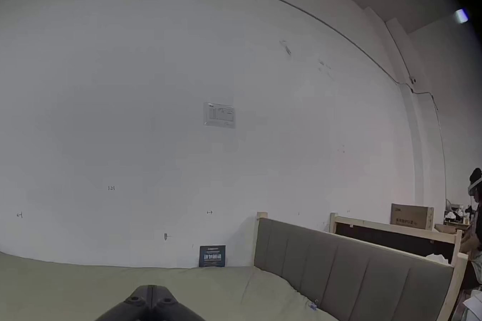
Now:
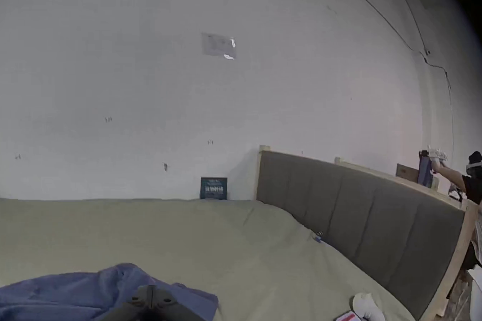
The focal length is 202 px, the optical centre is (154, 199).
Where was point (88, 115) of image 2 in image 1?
[92, 182]
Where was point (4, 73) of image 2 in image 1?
[11, 126]
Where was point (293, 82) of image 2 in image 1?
[289, 145]
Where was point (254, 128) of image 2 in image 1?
[252, 195]
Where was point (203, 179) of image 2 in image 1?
[202, 248]
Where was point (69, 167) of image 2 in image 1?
[70, 231]
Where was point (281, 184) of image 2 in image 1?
[279, 252]
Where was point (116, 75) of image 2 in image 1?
[120, 144]
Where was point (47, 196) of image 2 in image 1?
[47, 257]
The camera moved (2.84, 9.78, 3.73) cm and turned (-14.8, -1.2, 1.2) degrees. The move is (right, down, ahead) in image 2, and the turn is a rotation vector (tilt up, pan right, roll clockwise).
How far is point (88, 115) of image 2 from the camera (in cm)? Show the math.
Same point in image 1: (92, 182)
Lens distortion: too large to triangulate
Depth ≈ 108.0 cm
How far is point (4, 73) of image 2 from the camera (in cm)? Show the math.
Same point in image 1: (11, 126)
Lens distortion: too large to triangulate
Depth ≈ 94.3 cm
